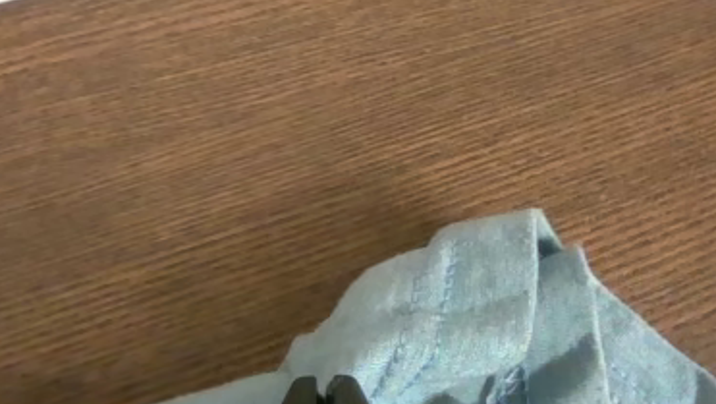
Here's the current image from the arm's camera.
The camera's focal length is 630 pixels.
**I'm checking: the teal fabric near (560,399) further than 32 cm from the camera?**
no

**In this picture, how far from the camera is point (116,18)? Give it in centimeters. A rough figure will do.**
about 18 cm

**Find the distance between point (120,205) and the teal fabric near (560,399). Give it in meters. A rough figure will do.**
about 0.11 m

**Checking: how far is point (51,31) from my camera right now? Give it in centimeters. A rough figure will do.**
about 17 cm

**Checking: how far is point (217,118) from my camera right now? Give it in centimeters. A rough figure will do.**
about 17 cm

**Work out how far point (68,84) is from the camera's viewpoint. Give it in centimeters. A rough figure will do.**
about 17 cm

